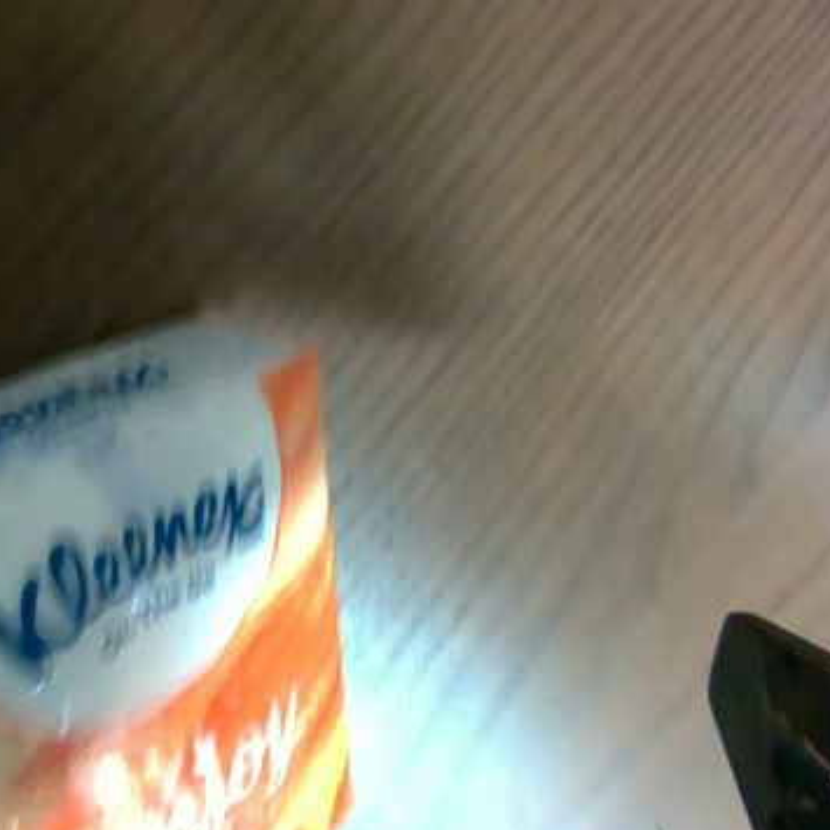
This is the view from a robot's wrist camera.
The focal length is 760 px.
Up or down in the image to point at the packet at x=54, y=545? Up.
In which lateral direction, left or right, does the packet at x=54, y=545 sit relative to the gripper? Left.
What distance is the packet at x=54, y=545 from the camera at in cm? 6.7 cm.
